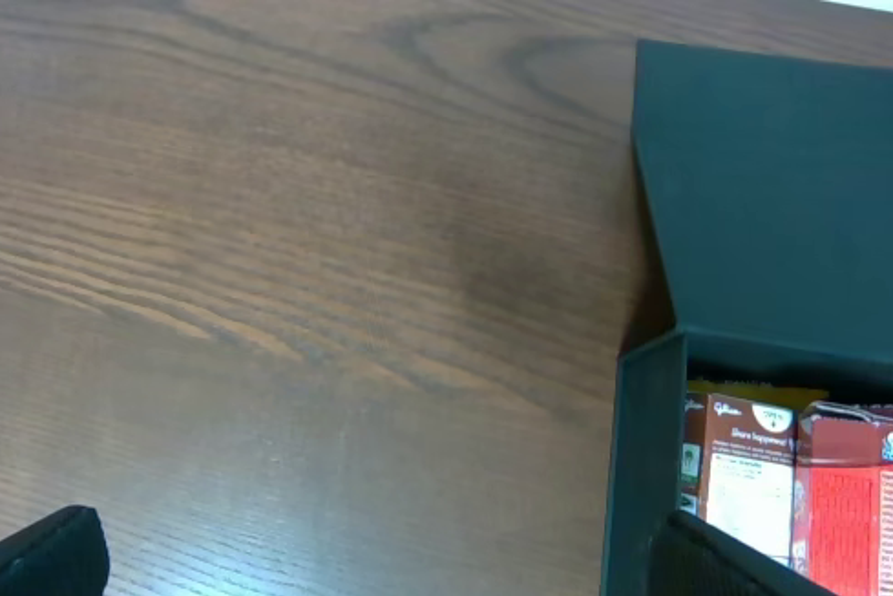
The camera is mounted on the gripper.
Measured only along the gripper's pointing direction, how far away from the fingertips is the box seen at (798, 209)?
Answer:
11.4 inches.
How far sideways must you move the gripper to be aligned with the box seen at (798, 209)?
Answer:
Right: 10.4 inches.
